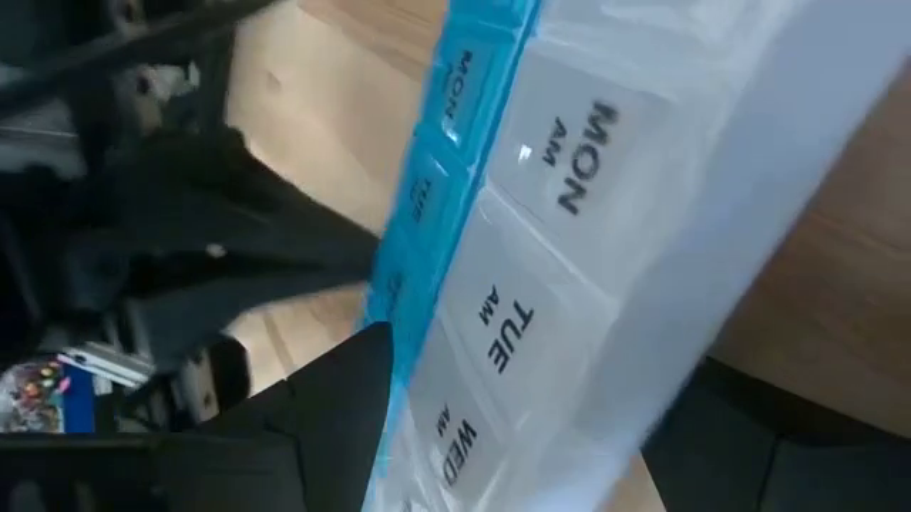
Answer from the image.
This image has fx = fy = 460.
- Which way, up or down in its own camera frame, should the end effector shift to point directly at the white row marked AM at [570, 285]?
= up
- teleop check: sideways distance from claw to the white row marked AM at [570, 285], in centimeters?
= 0.7 to the right
- Range to the white row marked AM at [570, 285], in centimeters?
= 7.4
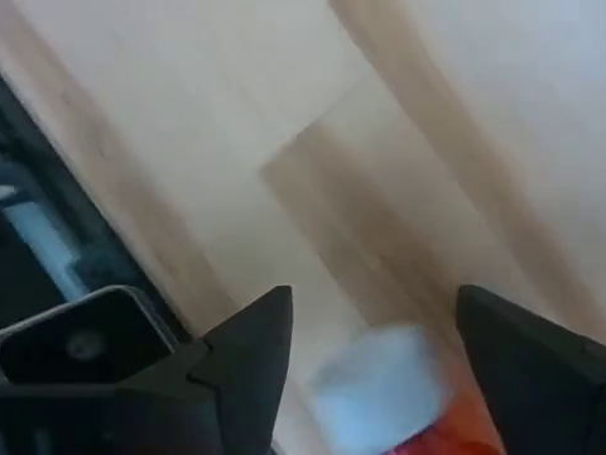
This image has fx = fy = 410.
- Which way, up or down in its own camera frame, should the end effector shift to point directly at the tiny red-white bottle at [378, 394]?
= down
- Range to the tiny red-white bottle at [378, 394], in centimeters?
= 11.8
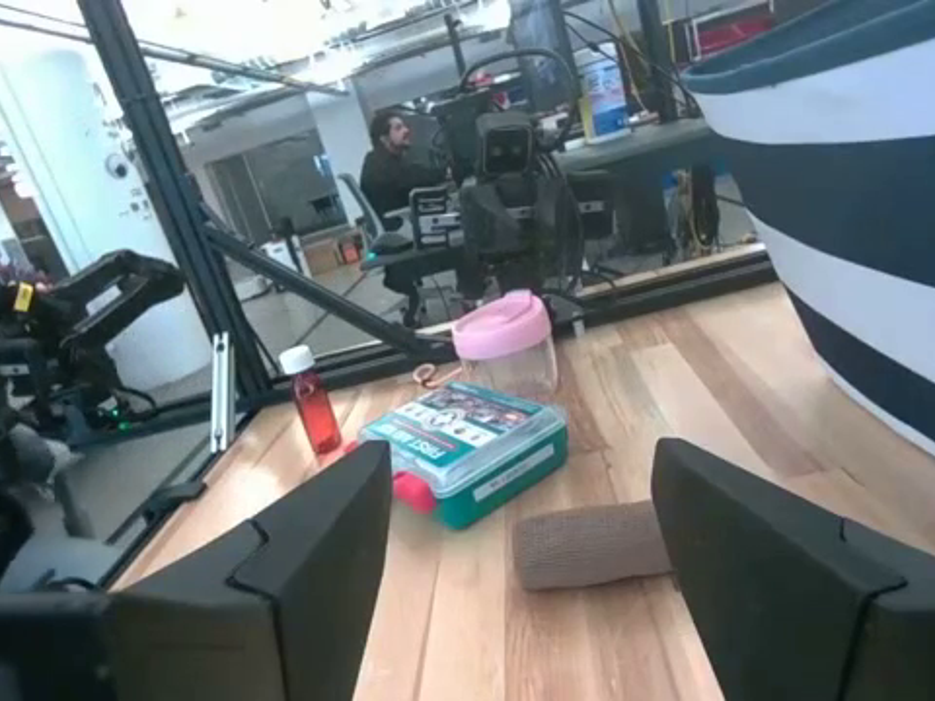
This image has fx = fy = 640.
- Which way, up or down in its own camera frame, should the end effector shift to point directly at the brown cylindrical bar?
= down
- Range to the brown cylindrical bar, in centimeters?
= 34.4
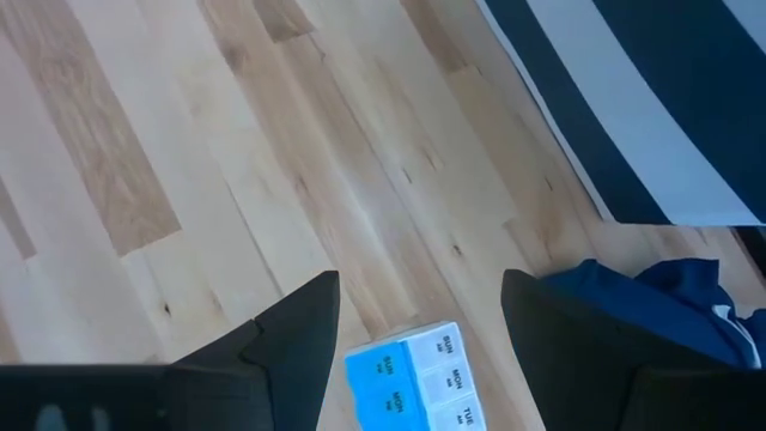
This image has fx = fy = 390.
- Which way, up or down in its own camera frame, should the end effector shift to point directly at the light blue pill organizer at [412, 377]?
= down
- Range to the light blue pill organizer, in centimeters?
= 28.0
